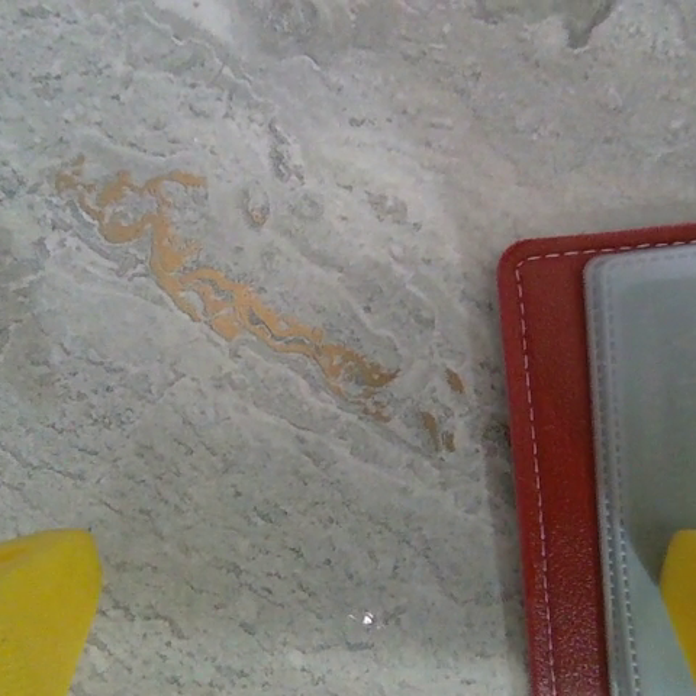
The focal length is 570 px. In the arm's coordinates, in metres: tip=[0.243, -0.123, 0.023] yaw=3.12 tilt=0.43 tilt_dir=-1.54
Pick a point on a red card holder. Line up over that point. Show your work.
Red card holder: at (541, 271)
Where the gripper would land: (382, 538)
Gap right in the picture ≈ 0.027 m
Gap up in the picture ≈ 0.049 m
Picture right, in the arm's axes = (cos(yaw), sin(yaw)) = (cos(3.12), sin(3.12)) = (-1.000, 0.022)
Picture up, in the arm's axes = (-sin(yaw), cos(yaw)) = (-0.022, -1.000)
Move = gap right * picture right + gap up * picture up = 0.027 * (-1.000, 0.022) + 0.049 * (-0.022, -1.000) = (-0.028, -0.048) m
Goal = tip + move = (0.243, -0.123) + (-0.028, -0.048) = (0.215, -0.171) m
Length of the move = sqrt((-0.028)^2 + (-0.048)^2) = 0.056 m
Already lined up (within 0.02 m)? 0.056 >= 0.02, so no
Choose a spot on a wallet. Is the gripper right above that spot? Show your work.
Wallet: at (666, 355)
Where the gripper would land: (382, 538)
Gap right in the picture ≈ 0.048 m
Gap up in the picture ≈ 0.034 m
Picture right, in the arm's axes = (cos(yaw), sin(yaw)) = (cos(3.12), sin(3.12)) = (-1.000, 0.022)
Picture up, in the arm's axes = (-sin(yaw), cos(yaw)) = (-0.022, -1.000)
Move = gap right * picture right + gap up * picture up = 0.048 * (-1.000, 0.022) + 0.034 * (-0.022, -1.000) = (-0.049, -0.033) m
Goal = tip + move = (0.243, -0.123) + (-0.049, -0.033) = (0.194, -0.156) m
Length of the move = sqrt((-0.049)^2 + (-0.033)^2) = 0.059 m
Lined up (within 0.02 m)? 0.059 >= 0.02, so no
